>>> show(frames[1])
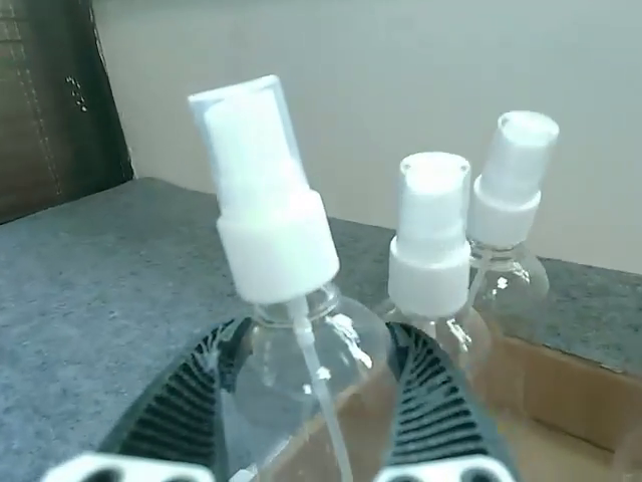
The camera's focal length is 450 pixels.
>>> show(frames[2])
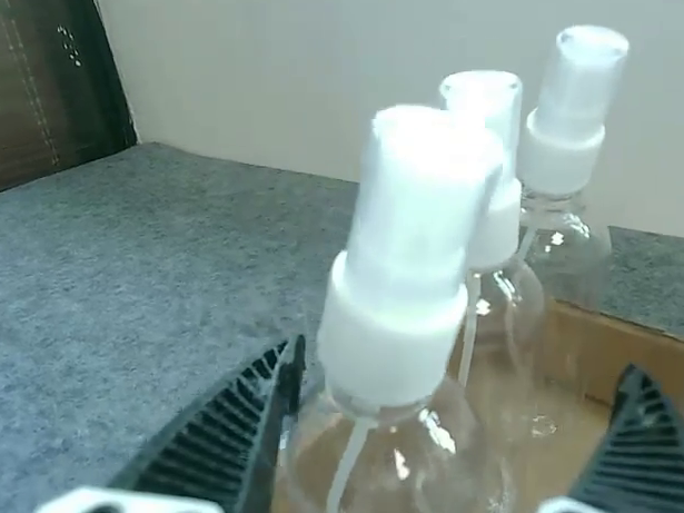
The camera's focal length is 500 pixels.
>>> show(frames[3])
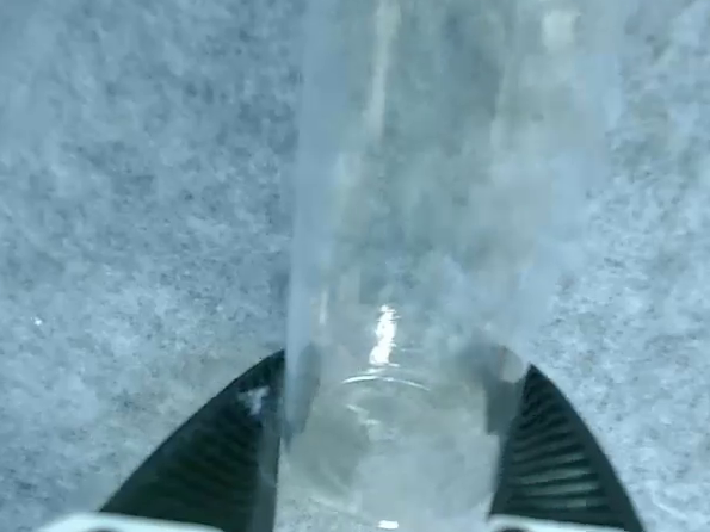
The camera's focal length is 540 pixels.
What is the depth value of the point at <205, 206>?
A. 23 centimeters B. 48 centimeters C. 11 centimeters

C

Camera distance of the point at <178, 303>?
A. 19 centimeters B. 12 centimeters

B

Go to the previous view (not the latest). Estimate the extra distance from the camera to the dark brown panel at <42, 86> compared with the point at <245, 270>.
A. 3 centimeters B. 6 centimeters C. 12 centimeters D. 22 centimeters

D

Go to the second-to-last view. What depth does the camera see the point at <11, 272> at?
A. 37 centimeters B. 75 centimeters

A

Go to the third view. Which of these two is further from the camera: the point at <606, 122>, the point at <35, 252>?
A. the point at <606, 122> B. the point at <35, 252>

B

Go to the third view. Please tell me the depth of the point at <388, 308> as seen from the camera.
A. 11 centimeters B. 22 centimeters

A

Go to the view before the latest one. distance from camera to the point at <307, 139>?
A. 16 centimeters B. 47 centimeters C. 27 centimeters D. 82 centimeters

B

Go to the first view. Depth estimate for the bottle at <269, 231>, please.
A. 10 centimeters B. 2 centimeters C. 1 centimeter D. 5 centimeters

A

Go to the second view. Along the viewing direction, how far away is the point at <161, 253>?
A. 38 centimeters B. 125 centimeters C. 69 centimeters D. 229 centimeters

A

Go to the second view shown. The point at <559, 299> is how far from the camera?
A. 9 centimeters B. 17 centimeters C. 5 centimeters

B

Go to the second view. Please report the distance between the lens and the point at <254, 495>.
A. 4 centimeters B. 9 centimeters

B

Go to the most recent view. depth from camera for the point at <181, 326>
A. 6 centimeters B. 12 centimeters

B

